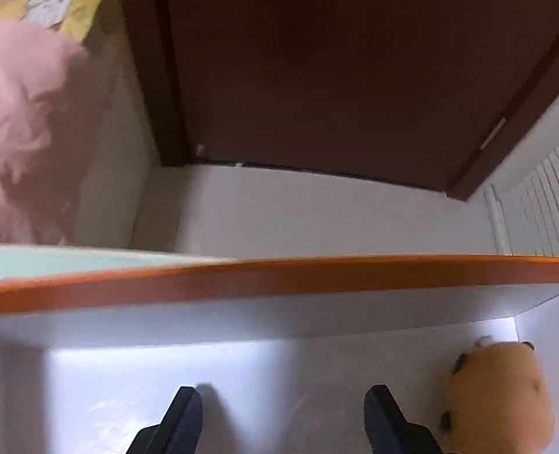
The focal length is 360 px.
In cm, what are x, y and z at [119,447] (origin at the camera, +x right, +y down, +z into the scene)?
(-6.2, 8.0, 10.5)

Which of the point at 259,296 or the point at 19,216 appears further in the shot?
the point at 19,216

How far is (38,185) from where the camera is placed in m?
0.347

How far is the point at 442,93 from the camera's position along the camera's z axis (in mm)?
614

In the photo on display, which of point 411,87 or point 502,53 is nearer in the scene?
point 502,53

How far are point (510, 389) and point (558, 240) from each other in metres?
0.656

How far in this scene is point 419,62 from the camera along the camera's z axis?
0.563 m

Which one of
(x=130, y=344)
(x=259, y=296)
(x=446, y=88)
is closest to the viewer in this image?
(x=259, y=296)

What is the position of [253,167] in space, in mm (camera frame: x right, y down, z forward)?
(-65, -151, 891)

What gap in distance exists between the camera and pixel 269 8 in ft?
1.645

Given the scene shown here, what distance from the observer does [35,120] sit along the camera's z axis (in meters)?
0.333

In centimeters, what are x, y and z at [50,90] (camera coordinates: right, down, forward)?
(-27.4, -18.4, 35.0)

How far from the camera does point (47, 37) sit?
0.356 meters

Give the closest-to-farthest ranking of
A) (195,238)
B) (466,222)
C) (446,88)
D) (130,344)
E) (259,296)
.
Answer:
(259,296) < (130,344) < (446,88) < (195,238) < (466,222)

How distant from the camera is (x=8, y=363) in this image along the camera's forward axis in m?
0.110

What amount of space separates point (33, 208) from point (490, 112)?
0.794 metres

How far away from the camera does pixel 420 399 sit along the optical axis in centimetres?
11.8

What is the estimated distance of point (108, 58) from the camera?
49.9 cm

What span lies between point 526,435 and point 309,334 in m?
0.096

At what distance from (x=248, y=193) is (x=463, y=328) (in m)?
0.748

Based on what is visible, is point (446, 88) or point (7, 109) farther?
point (446, 88)

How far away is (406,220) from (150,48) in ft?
2.262

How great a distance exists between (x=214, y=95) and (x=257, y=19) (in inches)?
7.87
